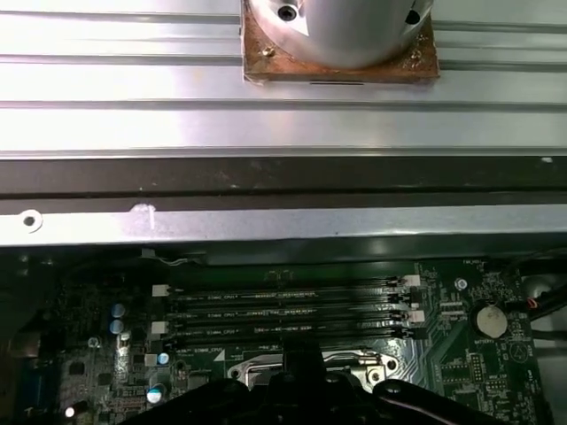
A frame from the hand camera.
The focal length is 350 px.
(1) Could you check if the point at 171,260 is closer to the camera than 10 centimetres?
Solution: No
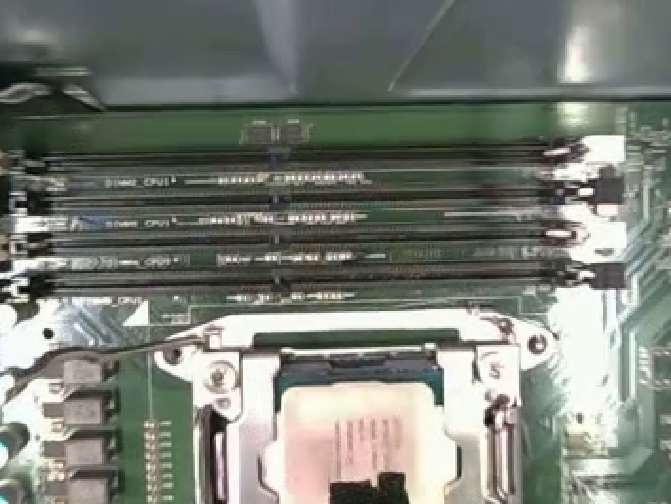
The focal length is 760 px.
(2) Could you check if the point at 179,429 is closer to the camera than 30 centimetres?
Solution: Yes
